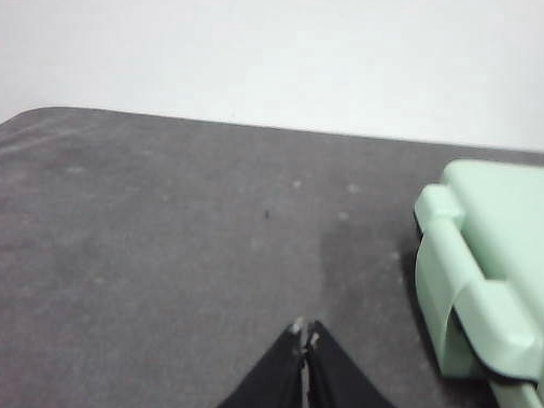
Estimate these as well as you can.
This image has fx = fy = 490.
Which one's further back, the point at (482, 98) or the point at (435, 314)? Given the point at (482, 98) and the point at (435, 314), the farther one from the lens is the point at (482, 98).
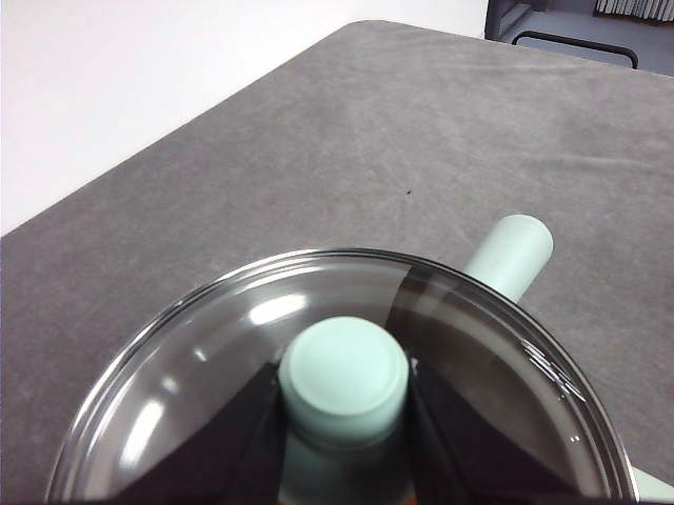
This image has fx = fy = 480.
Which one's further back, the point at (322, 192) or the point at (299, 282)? Given the point at (322, 192) and the point at (299, 282), the farther one from the lens is the point at (322, 192).
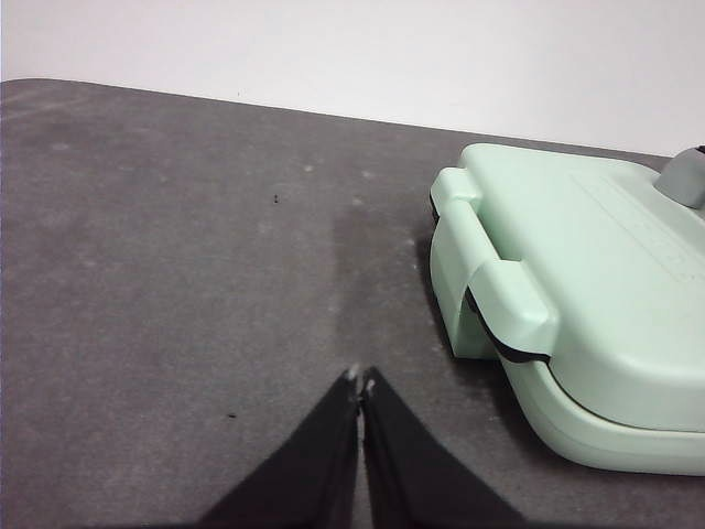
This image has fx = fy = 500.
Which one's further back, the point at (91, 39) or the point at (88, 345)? Given the point at (91, 39) and the point at (88, 345), the farther one from the lens is the point at (91, 39).
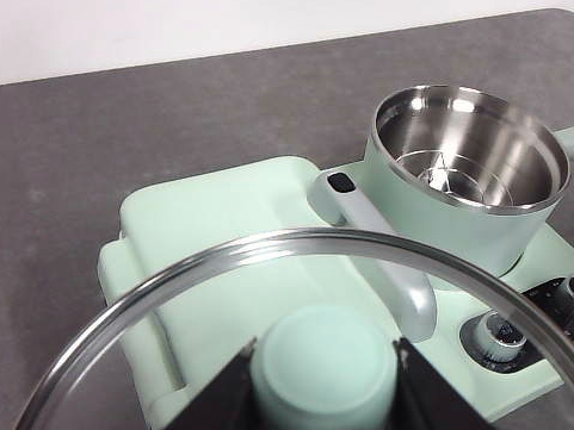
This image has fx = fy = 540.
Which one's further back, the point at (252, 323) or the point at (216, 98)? Given the point at (252, 323) and the point at (216, 98), the farther one from the lens is the point at (216, 98).
